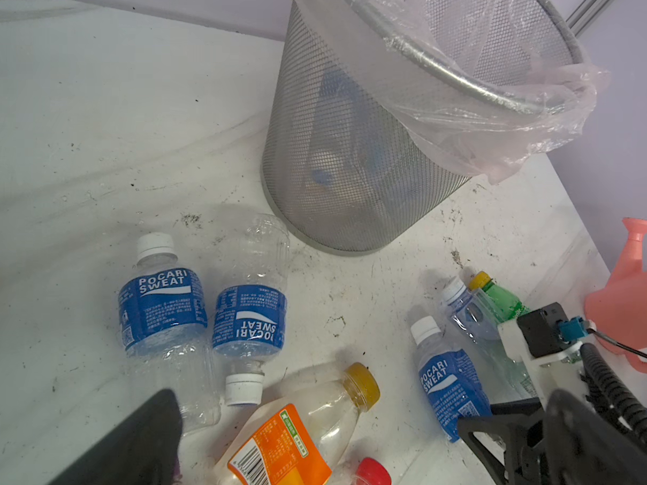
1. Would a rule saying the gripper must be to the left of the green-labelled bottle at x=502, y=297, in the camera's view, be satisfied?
yes
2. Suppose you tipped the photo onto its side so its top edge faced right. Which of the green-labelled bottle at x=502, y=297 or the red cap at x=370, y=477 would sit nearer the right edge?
the green-labelled bottle
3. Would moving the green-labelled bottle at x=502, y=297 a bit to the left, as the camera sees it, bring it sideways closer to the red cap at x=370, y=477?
yes
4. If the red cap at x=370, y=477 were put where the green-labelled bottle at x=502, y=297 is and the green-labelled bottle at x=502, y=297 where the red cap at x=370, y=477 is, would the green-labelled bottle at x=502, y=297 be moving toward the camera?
yes
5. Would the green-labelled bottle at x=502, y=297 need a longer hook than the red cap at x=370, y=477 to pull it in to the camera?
yes
